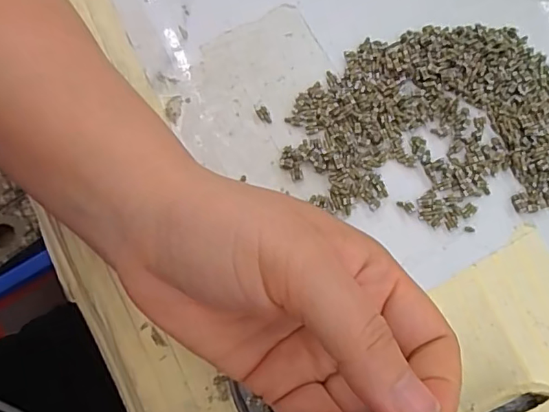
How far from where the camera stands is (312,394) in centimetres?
17.3

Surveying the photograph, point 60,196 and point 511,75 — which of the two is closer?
point 60,196

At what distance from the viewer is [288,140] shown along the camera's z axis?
0.828 feet

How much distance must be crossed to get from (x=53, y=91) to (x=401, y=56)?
0.520 ft

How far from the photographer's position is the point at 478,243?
231mm

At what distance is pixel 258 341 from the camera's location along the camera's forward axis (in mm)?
181

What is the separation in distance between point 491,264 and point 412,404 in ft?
0.379

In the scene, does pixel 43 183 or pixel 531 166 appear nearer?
pixel 43 183

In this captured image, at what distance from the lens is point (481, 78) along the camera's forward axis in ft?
0.811

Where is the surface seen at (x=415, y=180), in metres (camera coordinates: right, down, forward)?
(0.068, -0.012, 0.240)

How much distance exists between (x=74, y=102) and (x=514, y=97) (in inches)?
7.79

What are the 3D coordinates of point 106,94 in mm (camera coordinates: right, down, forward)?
(-60, -40, 193)

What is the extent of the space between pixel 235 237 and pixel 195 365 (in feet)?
0.343

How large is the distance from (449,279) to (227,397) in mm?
113

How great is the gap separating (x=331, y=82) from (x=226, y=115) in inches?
2.17

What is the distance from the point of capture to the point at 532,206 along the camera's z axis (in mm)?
230

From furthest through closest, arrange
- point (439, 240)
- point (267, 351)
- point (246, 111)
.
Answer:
point (246, 111)
point (439, 240)
point (267, 351)

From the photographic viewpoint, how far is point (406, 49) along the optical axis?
25.3 cm

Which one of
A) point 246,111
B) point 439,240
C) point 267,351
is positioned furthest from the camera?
point 246,111

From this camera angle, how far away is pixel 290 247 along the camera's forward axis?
5.58 inches

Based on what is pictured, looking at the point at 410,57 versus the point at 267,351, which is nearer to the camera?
the point at 267,351

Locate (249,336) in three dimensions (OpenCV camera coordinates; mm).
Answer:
(-8, 46, 181)

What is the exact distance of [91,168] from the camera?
0.179 m
